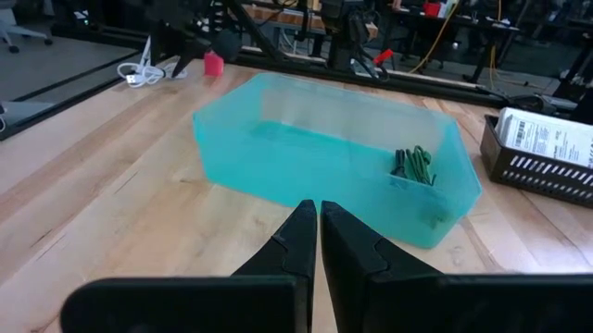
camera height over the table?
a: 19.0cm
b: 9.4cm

a

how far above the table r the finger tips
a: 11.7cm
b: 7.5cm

a

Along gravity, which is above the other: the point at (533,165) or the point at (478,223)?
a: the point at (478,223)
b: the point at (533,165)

b

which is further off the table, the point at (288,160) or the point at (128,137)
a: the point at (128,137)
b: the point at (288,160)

b

